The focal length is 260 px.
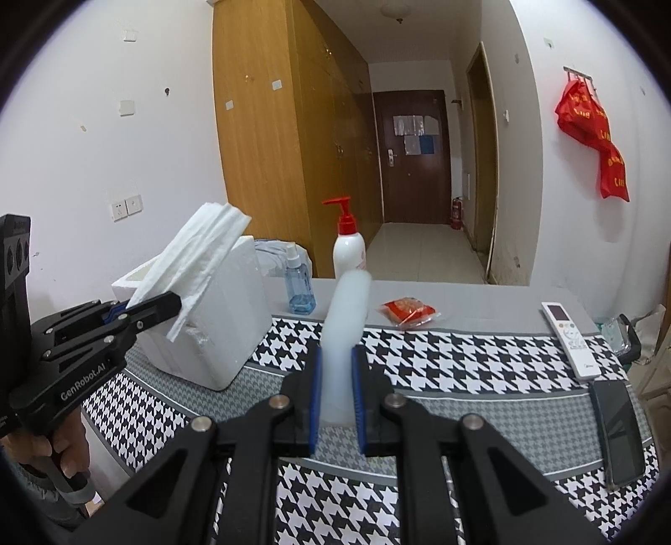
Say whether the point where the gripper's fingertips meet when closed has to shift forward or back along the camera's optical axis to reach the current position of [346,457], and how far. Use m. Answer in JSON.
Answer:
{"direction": "forward", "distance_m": 0.084}

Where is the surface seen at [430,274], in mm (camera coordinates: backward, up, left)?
(-2171, 97, -833)

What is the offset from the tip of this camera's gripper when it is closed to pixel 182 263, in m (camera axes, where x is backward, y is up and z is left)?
(-0.035, 0.052, 0.114)

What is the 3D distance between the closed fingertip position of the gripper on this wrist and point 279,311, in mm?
363

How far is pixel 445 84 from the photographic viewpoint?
8.303ft

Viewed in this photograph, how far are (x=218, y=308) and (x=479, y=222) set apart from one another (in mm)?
2764

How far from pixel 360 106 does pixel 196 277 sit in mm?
3020

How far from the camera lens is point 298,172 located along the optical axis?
4.417 feet

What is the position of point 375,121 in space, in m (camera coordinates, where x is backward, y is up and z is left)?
(-3.130, 2.363, -0.572)

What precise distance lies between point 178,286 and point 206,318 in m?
0.125

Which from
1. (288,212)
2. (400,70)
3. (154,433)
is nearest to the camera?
(154,433)

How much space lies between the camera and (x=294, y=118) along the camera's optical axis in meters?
1.194

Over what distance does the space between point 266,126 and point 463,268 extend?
201.8 centimetres

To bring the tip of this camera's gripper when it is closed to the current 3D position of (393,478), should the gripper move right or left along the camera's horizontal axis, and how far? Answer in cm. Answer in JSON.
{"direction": "right", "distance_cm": 5.2}

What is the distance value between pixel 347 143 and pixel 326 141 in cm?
52.2

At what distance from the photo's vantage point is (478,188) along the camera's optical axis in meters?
2.221

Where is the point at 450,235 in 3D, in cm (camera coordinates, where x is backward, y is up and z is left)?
(-305.6, 64.2, -148.6)

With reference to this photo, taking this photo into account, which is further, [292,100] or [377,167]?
[377,167]

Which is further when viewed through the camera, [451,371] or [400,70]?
[400,70]

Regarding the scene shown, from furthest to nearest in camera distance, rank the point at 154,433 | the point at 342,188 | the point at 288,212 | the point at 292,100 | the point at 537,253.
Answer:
the point at 342,188 → the point at 288,212 → the point at 292,100 → the point at 537,253 → the point at 154,433

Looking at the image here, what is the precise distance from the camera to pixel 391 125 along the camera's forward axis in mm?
3100

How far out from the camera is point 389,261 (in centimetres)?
251.2

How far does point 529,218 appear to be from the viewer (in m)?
1.059

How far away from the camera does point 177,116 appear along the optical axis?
1021mm

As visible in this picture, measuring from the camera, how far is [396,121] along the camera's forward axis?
119.99 inches

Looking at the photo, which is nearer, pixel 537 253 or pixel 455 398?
pixel 455 398

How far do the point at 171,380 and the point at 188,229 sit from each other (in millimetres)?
282
